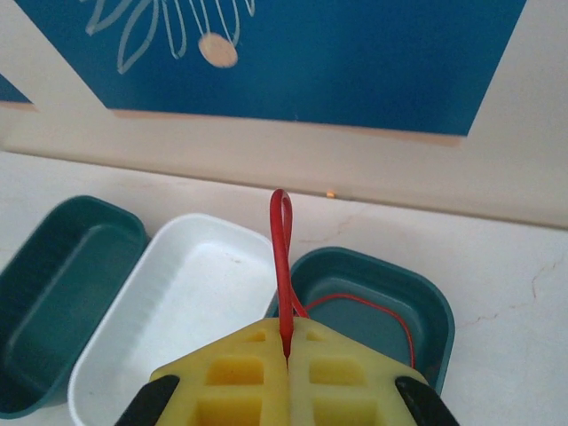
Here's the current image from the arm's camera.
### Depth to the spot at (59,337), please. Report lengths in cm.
Approx. 44.1 centimetres.

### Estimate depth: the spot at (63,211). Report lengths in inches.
Approx. 18.3 inches.

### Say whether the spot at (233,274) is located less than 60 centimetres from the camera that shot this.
Yes.

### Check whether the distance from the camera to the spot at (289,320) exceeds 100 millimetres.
No.

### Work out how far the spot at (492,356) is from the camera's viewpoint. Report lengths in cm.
Approx. 35.0 centimetres.

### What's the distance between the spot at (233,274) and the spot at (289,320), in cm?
Approx. 36.4 centimetres.

